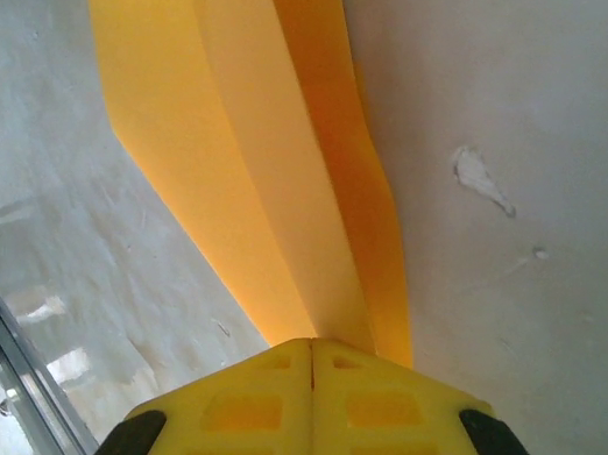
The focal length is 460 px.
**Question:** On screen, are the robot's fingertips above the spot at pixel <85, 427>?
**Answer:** Yes.

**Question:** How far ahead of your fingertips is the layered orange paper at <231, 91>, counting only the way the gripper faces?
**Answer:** 1.3 inches from the fingertips.

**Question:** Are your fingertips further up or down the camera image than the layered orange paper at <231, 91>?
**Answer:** In the camera image, the fingertips appear further down.

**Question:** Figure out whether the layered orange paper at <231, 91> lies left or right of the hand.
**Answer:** Left, judging by the image.

